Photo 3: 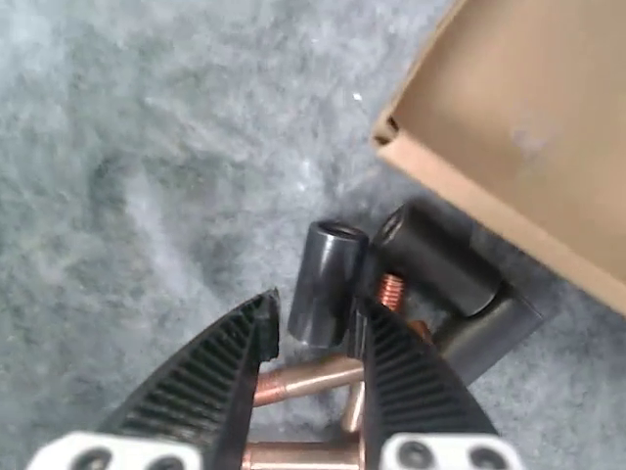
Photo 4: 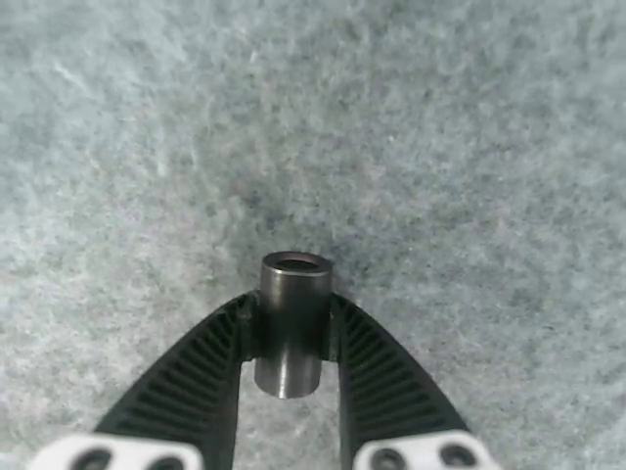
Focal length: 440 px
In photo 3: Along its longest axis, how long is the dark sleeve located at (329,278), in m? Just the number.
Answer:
0.037
